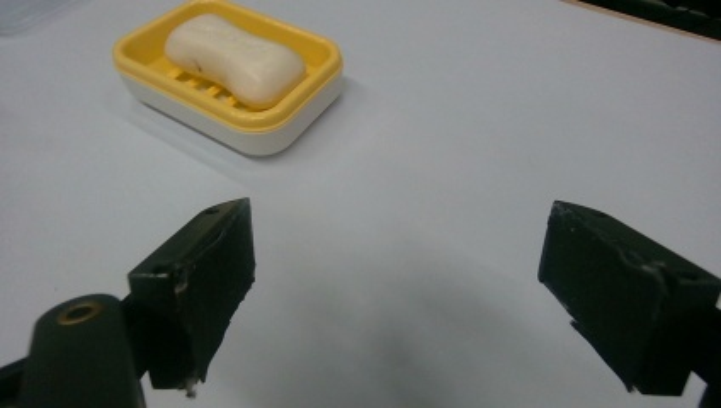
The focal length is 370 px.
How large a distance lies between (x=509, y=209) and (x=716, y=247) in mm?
117

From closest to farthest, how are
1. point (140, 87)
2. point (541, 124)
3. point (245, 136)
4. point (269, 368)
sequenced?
point (269, 368) → point (245, 136) → point (140, 87) → point (541, 124)

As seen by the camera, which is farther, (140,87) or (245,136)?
(140,87)

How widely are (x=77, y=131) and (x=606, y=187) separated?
0.338m

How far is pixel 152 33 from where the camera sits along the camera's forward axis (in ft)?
0.801

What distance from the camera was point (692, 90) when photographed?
295 millimetres

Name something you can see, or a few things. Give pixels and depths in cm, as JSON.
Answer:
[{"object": "soap dish", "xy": [281, 128], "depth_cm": 20.6}]

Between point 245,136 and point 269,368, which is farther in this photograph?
point 245,136

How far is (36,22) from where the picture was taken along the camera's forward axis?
30.1 centimetres

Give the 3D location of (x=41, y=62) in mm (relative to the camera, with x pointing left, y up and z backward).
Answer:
(237, 105, -273)

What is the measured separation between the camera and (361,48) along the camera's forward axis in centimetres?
30.5

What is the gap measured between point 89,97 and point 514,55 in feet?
1.073

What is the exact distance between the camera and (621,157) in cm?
24.8

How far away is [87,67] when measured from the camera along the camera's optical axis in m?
0.272

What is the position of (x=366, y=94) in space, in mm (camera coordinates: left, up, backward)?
(-5, 80, -271)

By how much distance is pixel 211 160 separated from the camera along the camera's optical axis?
227 mm

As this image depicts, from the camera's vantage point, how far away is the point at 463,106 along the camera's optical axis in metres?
0.269

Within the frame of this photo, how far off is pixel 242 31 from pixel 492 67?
0.634 feet
